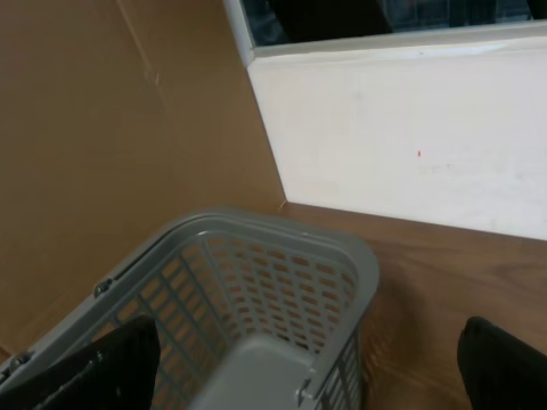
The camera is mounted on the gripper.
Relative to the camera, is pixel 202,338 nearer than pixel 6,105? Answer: no
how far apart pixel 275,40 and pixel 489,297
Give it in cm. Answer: 63.7 centimetres
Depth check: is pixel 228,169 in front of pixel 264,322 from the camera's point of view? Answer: no
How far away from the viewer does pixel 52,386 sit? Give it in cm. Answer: 6.7 centimetres
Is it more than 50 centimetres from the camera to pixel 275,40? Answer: yes
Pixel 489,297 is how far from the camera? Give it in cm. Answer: 58.9 centimetres
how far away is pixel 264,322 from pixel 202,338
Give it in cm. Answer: 9.7 centimetres
